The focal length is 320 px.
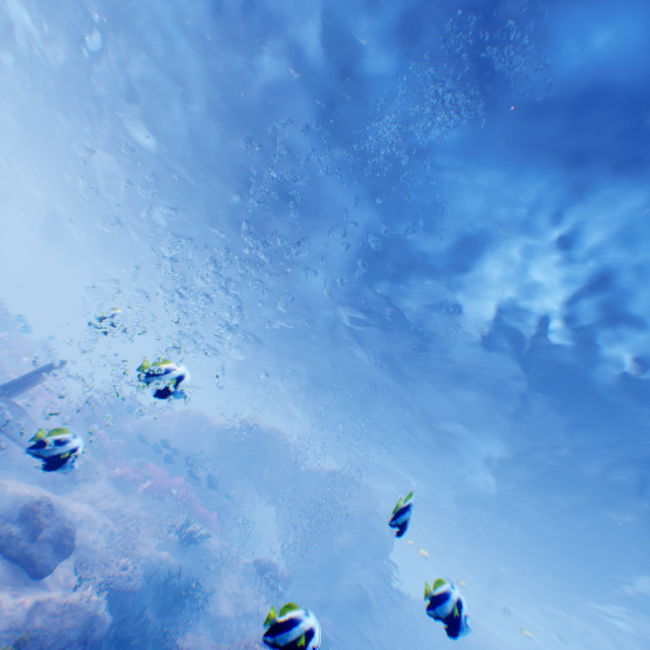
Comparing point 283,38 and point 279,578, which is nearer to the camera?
point 283,38

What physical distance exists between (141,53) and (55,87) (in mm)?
10344

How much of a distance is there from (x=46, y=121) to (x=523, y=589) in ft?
167

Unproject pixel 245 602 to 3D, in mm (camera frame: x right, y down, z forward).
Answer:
(-2971, 10350, 12109)

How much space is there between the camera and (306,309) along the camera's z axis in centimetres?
1784

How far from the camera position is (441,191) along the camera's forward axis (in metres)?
9.02

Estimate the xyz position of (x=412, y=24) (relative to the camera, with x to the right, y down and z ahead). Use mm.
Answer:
(1890, -6457, 6992)

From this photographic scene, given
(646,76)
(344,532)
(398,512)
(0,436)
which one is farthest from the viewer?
(344,532)

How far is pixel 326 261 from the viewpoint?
14055 millimetres

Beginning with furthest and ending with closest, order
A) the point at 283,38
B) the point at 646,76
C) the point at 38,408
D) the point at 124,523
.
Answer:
the point at 38,408 → the point at 124,523 → the point at 283,38 → the point at 646,76

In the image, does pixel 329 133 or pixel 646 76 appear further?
pixel 329 133

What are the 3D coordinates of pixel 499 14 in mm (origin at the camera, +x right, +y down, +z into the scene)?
(3285, -5851, 6129)

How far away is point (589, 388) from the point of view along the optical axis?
34.1 feet

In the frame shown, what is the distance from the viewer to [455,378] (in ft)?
46.2

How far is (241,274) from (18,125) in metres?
23.7

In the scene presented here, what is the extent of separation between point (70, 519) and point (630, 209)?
52.8 ft

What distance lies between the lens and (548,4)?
569 centimetres

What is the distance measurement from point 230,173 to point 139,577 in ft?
47.7

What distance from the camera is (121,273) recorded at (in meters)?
38.2

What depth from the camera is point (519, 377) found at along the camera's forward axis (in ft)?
38.9

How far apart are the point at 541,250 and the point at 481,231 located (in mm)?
1563

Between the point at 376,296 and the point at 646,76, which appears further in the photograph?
the point at 376,296

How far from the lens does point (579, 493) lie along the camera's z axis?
14.2 m
